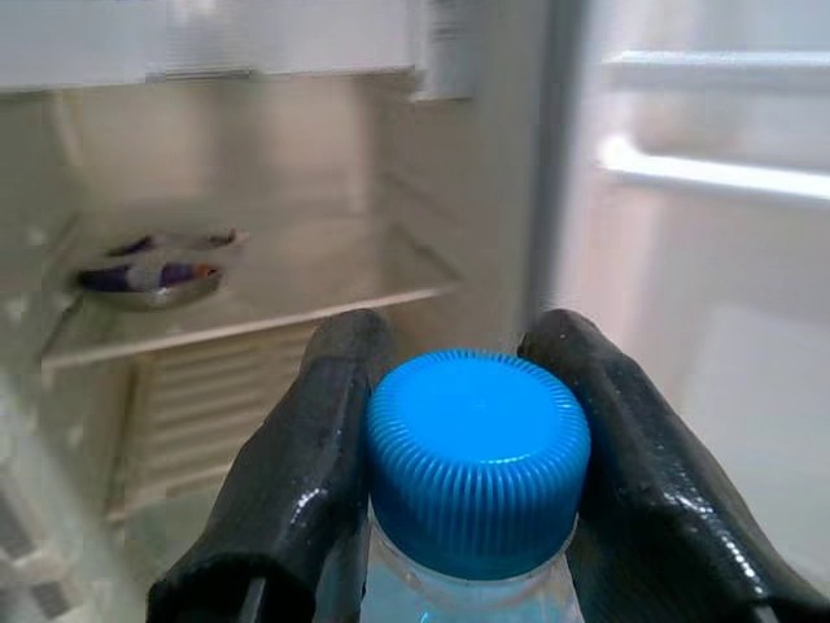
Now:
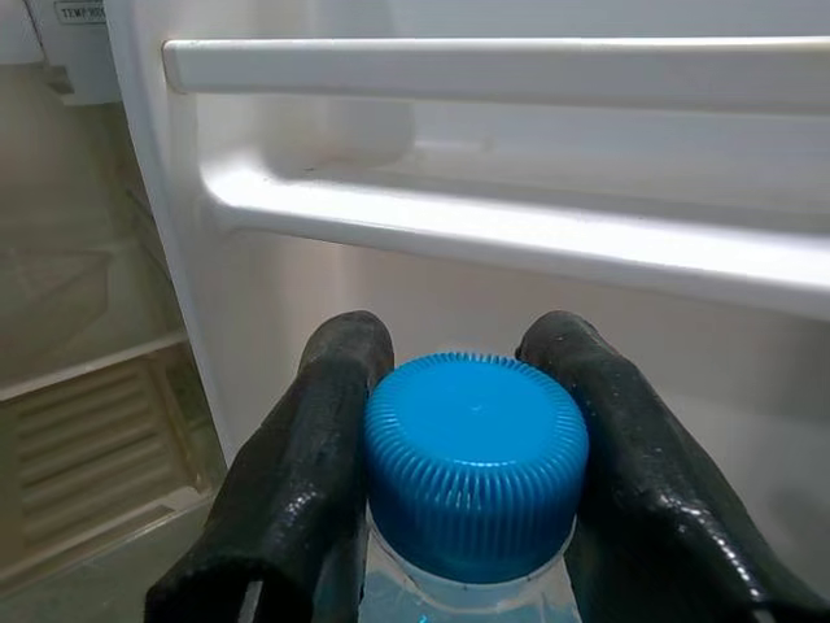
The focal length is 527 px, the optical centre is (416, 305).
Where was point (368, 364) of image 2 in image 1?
on the gripper
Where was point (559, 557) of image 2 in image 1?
on the gripper
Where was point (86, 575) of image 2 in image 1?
hidden
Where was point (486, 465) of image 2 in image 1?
moved
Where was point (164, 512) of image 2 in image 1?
hidden
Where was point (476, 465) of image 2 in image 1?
moved
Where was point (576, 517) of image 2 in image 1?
on the gripper
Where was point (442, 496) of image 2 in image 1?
moved
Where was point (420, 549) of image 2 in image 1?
on the gripper
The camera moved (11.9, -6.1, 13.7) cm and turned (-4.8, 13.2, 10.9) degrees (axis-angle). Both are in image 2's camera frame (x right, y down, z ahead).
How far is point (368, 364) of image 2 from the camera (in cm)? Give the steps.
In image 1: it moves with the camera, so can't triangulate
Depth by eye ≈ 7.8 cm
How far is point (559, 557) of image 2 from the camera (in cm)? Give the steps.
In image 1: it moves with the camera, so can't triangulate
Depth by eye ≈ 6.8 cm
